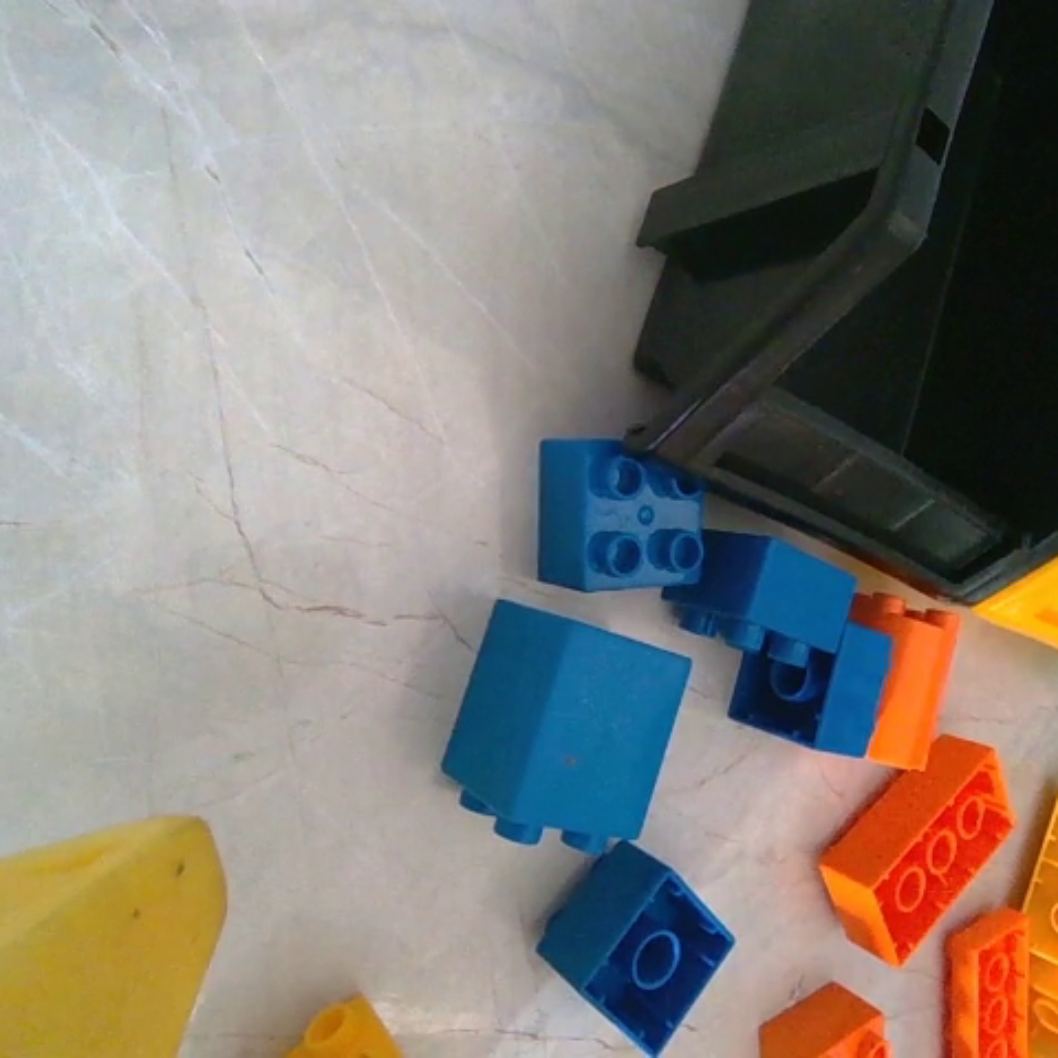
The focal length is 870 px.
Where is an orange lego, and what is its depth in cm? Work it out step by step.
Location: (931, 827)
Endpoints: (845, 928), (997, 759)
Size in the image = sqrt((997 - 845)^2 + (928 - 759)^2) = 227 px
Physical size ≈ 6.9 cm
Depth = focal length * physical size / size in the image = 870 * 6.9 / 227 = 26.4 cm
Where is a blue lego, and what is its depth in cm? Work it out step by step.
Location: (633, 937)
Endpoints: (578, 888), (697, 997)
Size in the image = sqrt((697 - 578)^2 + (997 - 888)^2) = 161 px
Physical size ≈ 3.7 cm
Depth = focal length * physical size / size in the image = 870 * 3.7 / 161 = 20.0 cm
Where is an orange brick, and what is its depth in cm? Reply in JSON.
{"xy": [990, 948], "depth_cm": 29.4}
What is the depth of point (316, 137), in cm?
15.8
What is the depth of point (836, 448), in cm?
18.1
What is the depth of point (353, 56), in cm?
16.1
